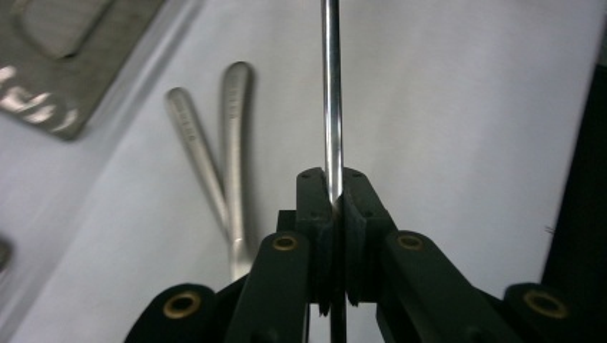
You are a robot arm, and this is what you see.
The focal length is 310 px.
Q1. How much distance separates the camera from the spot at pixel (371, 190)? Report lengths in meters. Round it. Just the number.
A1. 0.09

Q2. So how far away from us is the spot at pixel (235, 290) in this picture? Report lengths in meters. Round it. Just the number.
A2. 0.07

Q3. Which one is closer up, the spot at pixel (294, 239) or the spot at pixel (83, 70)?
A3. spot at pixel (294, 239)

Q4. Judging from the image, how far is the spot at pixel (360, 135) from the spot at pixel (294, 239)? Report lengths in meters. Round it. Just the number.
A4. 0.11

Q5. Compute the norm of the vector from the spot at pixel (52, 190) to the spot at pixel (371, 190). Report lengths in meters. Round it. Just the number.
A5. 0.18

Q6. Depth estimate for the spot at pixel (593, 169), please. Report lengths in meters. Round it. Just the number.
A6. 0.15

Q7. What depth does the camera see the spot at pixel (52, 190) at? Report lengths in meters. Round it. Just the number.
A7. 0.17

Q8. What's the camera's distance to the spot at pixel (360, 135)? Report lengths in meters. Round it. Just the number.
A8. 0.17

